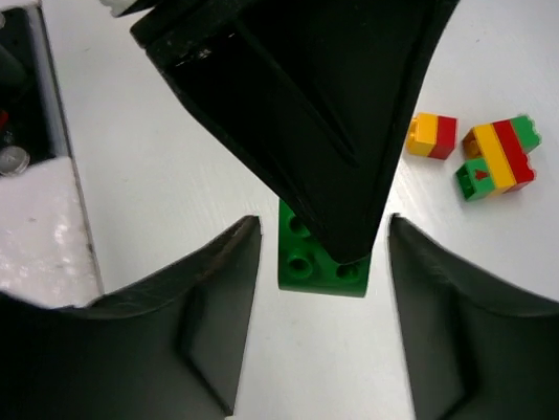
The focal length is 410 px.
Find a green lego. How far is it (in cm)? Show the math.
Pixel: (474, 179)
Edge pixels: (467, 160), (481, 197)
Apparent span = √((481 − 467)² + (197 − 160)²) = 40 px
Real span ≈ 3.6 cm
Distance = focal length × real span ÷ apparent span = 410 × 3.6 ÷ 40 = 36.9 cm
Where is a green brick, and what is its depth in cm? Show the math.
Pixel: (522, 124)
Edge pixels: (519, 116), (534, 148)
Apparent span = √((534 − 519)² + (148 − 116)²) = 35 px
Real span ≈ 3.4 cm
Distance = focal length × real span ÷ apparent span = 410 × 3.4 ÷ 35 = 39.8 cm
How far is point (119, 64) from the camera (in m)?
0.441
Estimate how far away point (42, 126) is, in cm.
41.0
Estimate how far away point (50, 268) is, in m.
0.363
